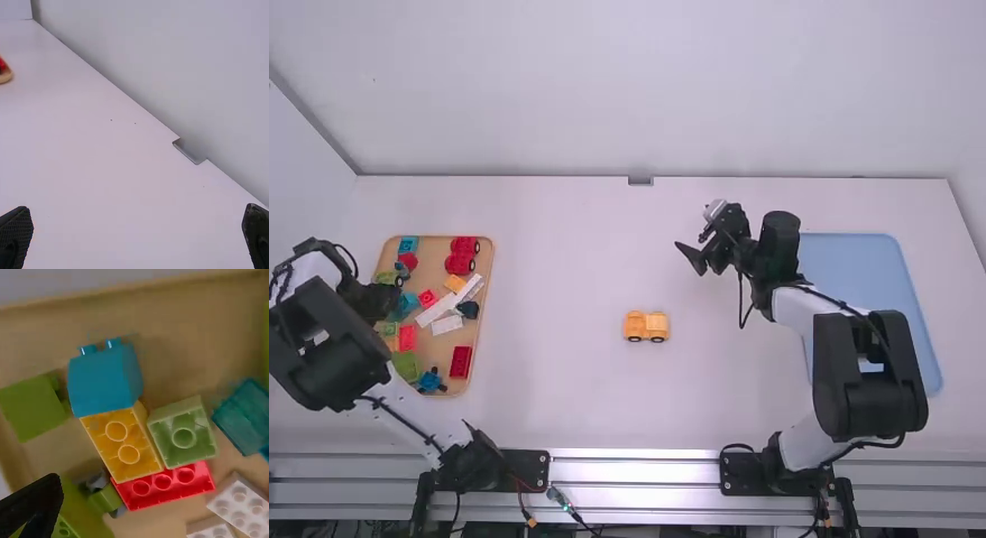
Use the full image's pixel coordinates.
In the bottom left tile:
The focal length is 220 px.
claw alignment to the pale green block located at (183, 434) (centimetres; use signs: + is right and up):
(1.0, 0.0)
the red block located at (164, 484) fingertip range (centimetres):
6.3
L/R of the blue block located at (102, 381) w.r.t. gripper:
left
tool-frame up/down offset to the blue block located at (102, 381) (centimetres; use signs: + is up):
3.4
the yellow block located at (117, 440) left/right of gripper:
left
